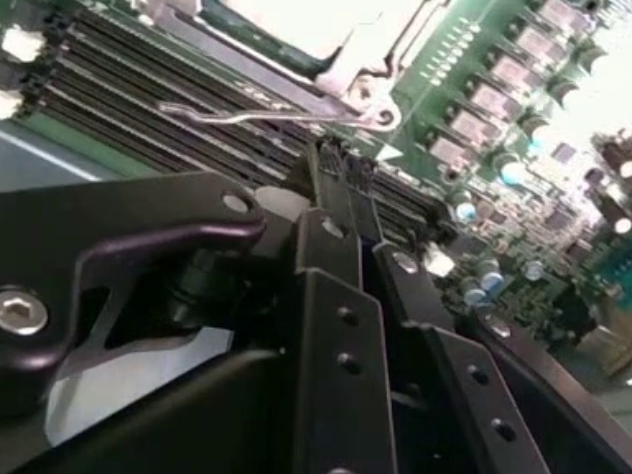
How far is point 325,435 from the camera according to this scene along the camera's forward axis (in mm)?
72

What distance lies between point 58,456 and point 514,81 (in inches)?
6.85

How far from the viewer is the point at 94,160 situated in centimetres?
21.4

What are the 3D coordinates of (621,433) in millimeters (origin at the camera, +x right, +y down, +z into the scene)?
(48, 31, 105)

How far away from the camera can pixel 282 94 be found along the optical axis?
0.206 meters

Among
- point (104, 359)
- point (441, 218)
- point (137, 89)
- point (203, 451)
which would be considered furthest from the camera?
point (441, 218)

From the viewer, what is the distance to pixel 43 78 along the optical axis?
189 mm

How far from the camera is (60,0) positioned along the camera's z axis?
0.612 feet

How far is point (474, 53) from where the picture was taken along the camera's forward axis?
20.1 centimetres

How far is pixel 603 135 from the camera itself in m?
0.218

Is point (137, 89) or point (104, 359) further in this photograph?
point (137, 89)

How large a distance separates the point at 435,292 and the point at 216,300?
0.042 meters

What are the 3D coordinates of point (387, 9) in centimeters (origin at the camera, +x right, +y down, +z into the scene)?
(2.0, -6.5, 18.6)

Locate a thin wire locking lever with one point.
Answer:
[229,119]

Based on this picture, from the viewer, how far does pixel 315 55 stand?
0.191m

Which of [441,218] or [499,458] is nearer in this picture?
[499,458]

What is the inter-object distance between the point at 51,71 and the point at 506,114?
143mm

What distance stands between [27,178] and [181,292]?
4.61 inches
